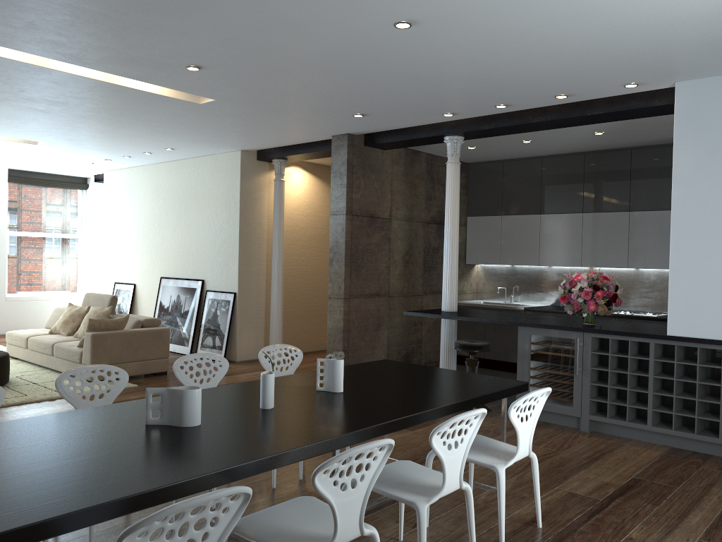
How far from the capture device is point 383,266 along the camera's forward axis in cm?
803

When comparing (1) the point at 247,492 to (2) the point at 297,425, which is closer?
(1) the point at 247,492

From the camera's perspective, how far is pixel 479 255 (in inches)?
368

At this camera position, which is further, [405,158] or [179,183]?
[179,183]

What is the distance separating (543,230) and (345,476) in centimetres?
701

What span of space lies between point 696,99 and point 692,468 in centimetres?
286

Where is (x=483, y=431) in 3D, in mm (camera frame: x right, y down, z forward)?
(1084, 1421, 5539)

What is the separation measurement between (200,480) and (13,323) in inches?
424

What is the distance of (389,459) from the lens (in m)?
4.66

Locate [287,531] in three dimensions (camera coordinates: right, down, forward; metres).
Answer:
(-0.28, 1.00, 2.41)

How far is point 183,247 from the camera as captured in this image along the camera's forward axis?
32.0 ft

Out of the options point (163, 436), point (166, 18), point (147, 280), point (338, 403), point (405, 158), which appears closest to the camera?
point (163, 436)

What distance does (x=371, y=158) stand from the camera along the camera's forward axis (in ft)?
25.5

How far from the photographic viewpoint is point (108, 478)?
2124 mm

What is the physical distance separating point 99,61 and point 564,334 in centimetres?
459

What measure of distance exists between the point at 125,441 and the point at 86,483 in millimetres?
475

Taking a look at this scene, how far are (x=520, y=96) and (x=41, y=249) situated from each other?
990cm

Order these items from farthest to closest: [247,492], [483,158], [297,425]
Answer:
1. [483,158]
2. [297,425]
3. [247,492]

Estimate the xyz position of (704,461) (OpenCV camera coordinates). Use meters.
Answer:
(2.66, 1.47, 4.84)

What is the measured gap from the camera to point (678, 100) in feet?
16.6

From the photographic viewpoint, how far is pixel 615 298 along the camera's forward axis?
5705 millimetres

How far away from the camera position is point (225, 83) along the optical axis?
17.9 feet

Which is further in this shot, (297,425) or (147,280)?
(147,280)
